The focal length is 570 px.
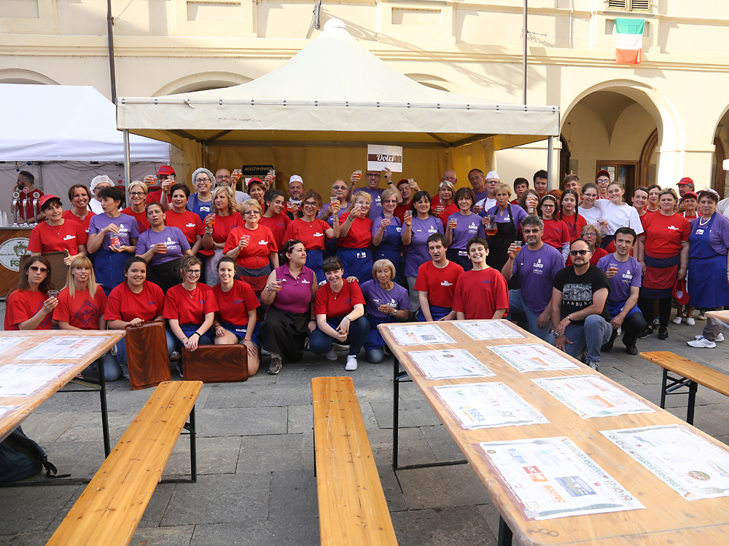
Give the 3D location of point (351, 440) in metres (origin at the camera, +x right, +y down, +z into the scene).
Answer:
(-0.06, 0.81, 2.76)

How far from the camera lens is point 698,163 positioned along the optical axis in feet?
38.9

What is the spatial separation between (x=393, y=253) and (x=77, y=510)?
429 cm

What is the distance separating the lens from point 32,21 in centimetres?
1057

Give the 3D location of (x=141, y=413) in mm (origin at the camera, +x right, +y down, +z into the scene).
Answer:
(-1203, 763, 3115)

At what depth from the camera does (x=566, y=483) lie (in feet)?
5.37

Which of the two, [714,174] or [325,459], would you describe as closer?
[325,459]

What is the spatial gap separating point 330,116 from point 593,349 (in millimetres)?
3462

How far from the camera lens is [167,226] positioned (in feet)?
18.0

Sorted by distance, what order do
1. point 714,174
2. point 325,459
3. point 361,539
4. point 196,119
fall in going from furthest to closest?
1. point 714,174
2. point 196,119
3. point 325,459
4. point 361,539

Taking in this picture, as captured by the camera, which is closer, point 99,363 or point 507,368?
point 507,368

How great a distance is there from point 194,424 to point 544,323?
3441mm

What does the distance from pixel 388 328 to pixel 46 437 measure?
2.41 metres

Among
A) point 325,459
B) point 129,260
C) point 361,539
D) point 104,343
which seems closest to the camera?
point 361,539

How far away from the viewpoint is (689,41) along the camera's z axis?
11.7 m

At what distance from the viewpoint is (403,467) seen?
3382 mm

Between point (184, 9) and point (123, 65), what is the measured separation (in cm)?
154

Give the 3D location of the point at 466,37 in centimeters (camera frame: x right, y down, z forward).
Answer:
(202, -465, 1118)

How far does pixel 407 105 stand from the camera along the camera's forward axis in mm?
6045

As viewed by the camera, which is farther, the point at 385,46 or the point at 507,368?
the point at 385,46

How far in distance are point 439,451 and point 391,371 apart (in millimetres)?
1705

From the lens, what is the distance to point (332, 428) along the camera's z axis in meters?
2.91

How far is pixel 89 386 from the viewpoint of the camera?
131 inches
